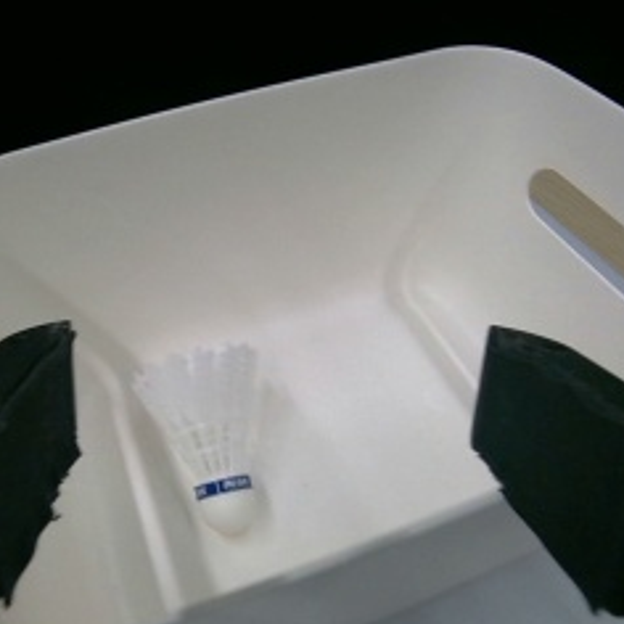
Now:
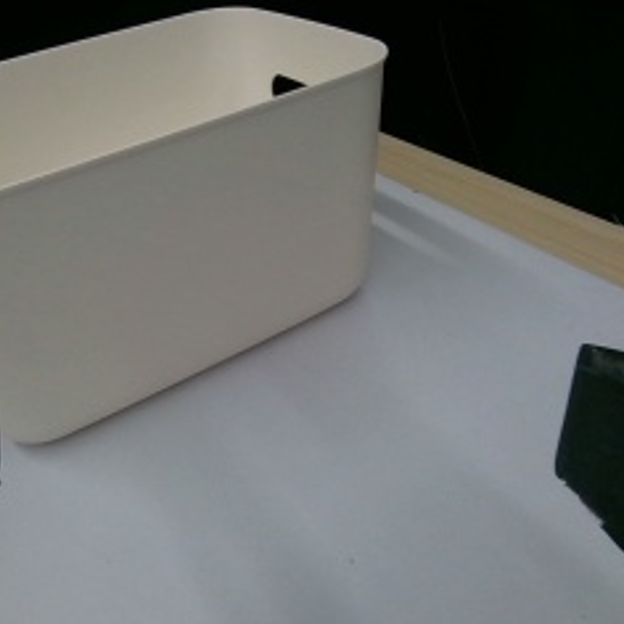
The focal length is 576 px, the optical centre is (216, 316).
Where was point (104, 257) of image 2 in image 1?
[326, 602]
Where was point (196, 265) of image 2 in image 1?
[438, 569]
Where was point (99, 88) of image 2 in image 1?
[286, 148]
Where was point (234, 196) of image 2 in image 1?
hidden
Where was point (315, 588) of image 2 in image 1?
out of view
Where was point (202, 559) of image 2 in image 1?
out of view
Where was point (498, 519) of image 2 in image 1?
out of view
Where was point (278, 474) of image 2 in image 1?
out of view
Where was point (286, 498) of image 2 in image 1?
out of view
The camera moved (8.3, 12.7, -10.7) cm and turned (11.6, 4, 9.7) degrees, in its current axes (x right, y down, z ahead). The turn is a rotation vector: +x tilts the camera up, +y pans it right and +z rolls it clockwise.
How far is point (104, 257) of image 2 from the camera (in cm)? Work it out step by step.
In image 1: (326, 602)
Lens distortion: small
Without the rotation = (326, 602) rotated by (-11.6, -4, -9.7) degrees = (359, 736)
Parallax in y = 736 - 257 = 479 px
Pixels from centre = 736 - 316 = 420 px
Depth = (focal length * move down - pixels from centre * move ahead) / parallax = (576 * 12.7 - 420 * (-10.7)) / 479 = (7315.2 - (-4494)) / 479 = 11809.2 / 479 = 24.7 cm
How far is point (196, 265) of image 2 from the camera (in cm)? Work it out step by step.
In image 1: (438, 569)
Lens distortion: small
Without the rotation = (438, 569) rotated by (-11.6, -4, -9.7) degrees = (467, 670)
Parallax in y = 670 - 265 = 405 px
Pixels from centre = 670 - 316 = 354 px
Depth = (focal length * move down - pixels from centre * move ahead) / parallax = (576 * 12.7 - 354 * (-10.7)) / 405 = (7315.2 - (-3787.8)) / 405 = 11103 / 405 = 27.4 cm
